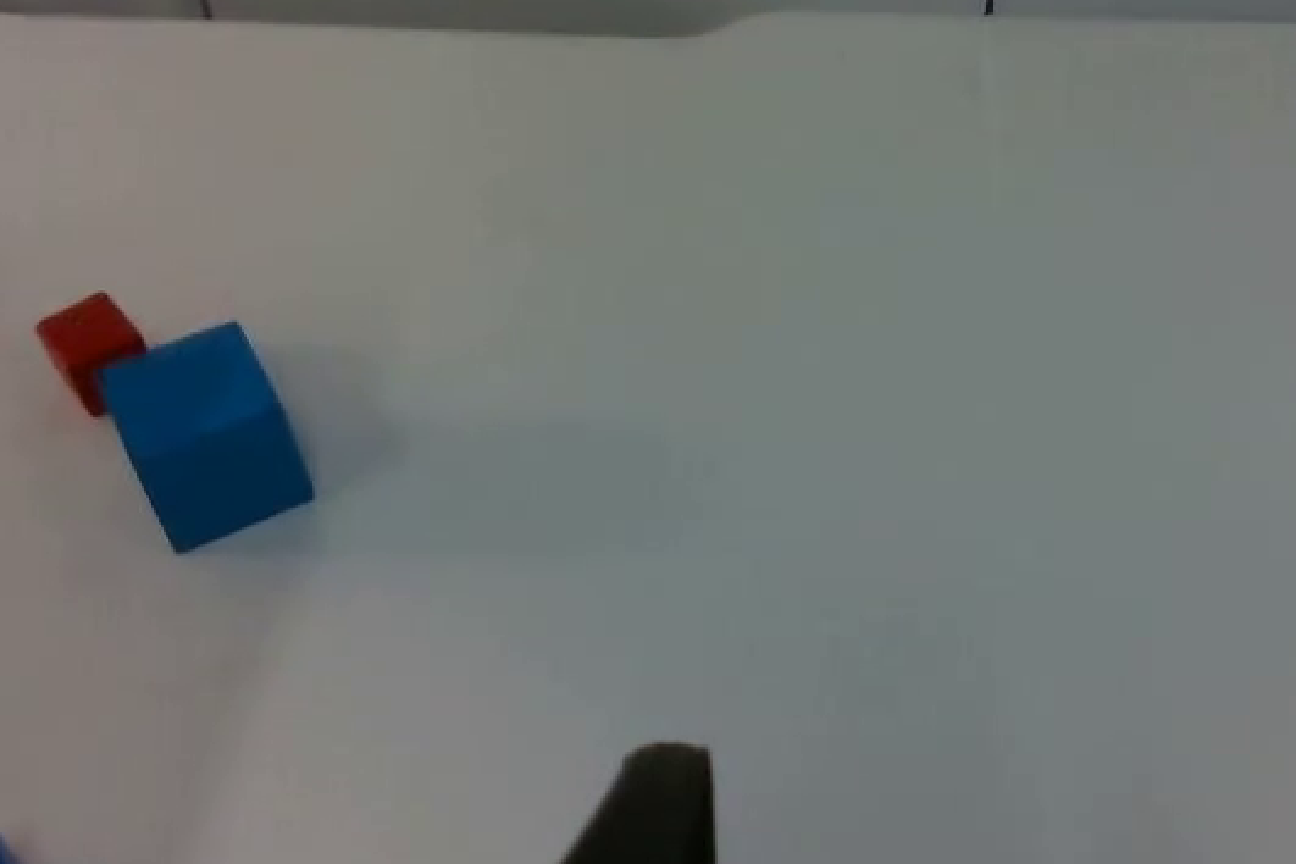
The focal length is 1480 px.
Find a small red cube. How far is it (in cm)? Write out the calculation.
Pixel: (89, 342)
Endpoints: (61, 375), (132, 324)
Size in pixels = sqrt((132 - 61)^2 + (375 - 324)^2) = 87 px
True size: about 3.0 cm
Distance from the camera = focal length * true size / size in pixels = 1480 * 3.0 / 87 = 51.0 cm
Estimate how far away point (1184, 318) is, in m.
0.60
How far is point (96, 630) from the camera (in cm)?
49.3
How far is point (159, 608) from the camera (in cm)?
50.0
